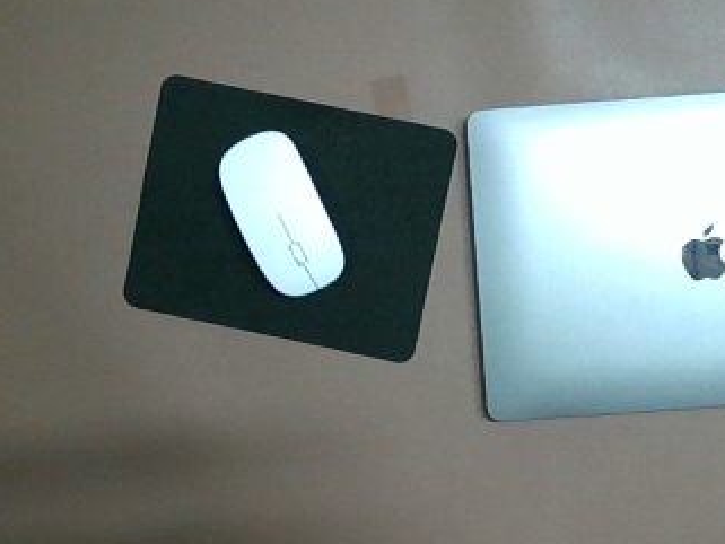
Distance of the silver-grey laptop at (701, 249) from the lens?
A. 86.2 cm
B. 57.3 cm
B. 57.3 cm

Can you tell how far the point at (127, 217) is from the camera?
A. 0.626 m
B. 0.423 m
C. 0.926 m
A. 0.626 m

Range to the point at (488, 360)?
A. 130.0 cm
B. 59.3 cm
B. 59.3 cm

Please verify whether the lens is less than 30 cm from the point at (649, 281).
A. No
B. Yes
A. No

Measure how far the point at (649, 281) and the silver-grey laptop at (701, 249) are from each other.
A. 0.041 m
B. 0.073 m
A. 0.041 m

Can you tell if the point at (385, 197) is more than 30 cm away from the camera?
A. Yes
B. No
A. Yes

